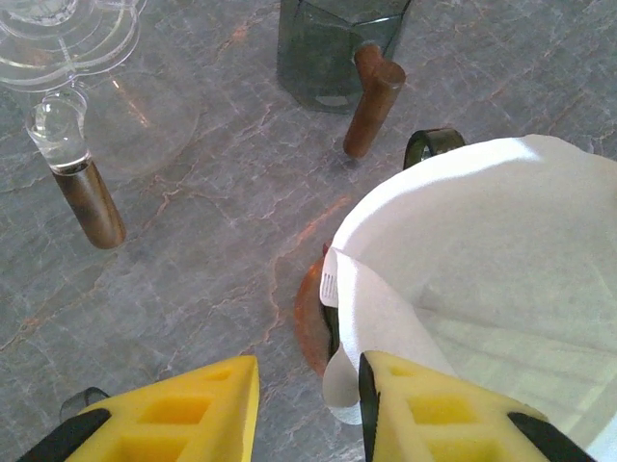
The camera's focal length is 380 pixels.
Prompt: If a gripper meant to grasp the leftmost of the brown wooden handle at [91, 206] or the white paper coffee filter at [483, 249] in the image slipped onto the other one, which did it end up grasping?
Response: The white paper coffee filter

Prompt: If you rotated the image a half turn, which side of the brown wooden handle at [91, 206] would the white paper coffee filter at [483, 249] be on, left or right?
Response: Left

